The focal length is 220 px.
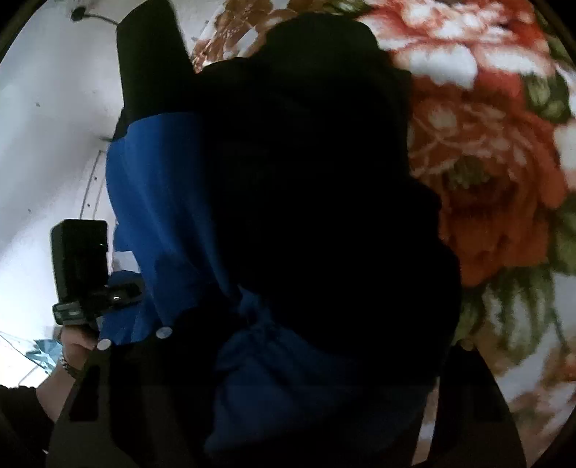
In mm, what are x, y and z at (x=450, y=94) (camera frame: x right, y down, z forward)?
(98, -84, 87)

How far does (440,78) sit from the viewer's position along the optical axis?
0.090 m

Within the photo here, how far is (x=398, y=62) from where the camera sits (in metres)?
0.109

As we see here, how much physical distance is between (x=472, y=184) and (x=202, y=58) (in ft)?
1.657

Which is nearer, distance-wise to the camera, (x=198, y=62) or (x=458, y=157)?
(x=458, y=157)

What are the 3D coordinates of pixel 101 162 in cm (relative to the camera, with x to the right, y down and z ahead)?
(-99.9, -38.4, 83.7)

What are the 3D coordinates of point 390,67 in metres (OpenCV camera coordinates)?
(0.071, -0.116, 0.111)

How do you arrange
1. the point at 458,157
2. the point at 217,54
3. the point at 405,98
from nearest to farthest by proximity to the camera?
1. the point at 458,157
2. the point at 405,98
3. the point at 217,54

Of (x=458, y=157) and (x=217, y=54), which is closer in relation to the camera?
(x=458, y=157)

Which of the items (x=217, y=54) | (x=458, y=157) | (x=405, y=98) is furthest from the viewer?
(x=217, y=54)

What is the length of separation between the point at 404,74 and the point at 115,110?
102.4 cm

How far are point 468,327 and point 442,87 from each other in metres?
0.135

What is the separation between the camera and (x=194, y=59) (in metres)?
0.349

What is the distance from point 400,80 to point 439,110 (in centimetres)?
3.5

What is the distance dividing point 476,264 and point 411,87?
0.113 metres

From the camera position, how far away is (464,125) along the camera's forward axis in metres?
0.083

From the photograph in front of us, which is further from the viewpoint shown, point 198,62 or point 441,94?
point 198,62

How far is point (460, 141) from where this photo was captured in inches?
3.36

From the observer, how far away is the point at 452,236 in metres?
0.086

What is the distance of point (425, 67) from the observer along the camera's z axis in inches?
3.75

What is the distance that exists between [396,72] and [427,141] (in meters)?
0.059

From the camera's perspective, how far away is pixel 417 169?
0.338 feet

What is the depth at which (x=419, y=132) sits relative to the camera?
0.103 meters
